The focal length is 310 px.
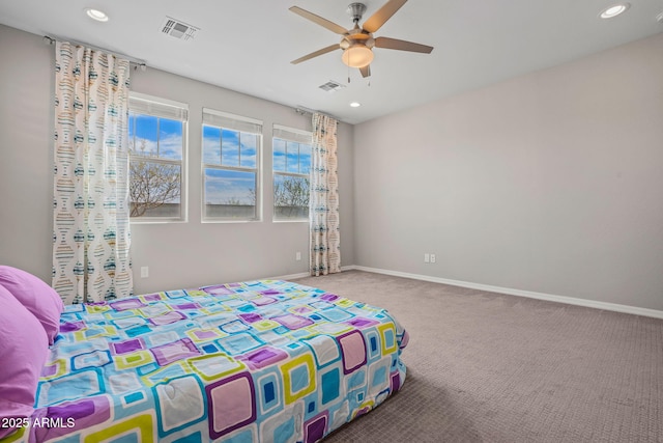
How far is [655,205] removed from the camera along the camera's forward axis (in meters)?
3.17

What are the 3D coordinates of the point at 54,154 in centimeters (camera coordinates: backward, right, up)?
(-316, -284, 69)

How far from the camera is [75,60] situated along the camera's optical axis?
323cm

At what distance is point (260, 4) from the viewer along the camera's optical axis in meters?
2.65

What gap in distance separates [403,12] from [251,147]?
112 inches

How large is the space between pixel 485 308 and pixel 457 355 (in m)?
1.39

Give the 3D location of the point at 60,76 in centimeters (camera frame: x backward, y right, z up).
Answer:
(-315, -276, 148)

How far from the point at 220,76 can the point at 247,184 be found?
1.50m

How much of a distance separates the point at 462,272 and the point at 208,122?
4220 millimetres

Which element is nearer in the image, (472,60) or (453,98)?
(472,60)

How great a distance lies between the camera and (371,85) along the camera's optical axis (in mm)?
4281

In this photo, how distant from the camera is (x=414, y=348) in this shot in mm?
2447

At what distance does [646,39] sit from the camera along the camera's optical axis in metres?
3.20

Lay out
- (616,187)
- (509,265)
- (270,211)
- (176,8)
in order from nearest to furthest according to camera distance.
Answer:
(176,8), (616,187), (509,265), (270,211)

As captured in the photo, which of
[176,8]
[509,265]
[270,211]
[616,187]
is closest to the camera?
[176,8]

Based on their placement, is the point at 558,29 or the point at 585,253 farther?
the point at 585,253

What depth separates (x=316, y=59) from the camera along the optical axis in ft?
11.7

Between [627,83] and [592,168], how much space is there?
0.92 metres

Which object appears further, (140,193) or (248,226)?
(248,226)

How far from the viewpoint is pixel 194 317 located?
1776 mm

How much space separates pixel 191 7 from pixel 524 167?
4147mm

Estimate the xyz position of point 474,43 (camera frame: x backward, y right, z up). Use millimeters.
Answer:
(-3221, 1498, 1861)

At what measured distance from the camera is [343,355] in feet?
4.90
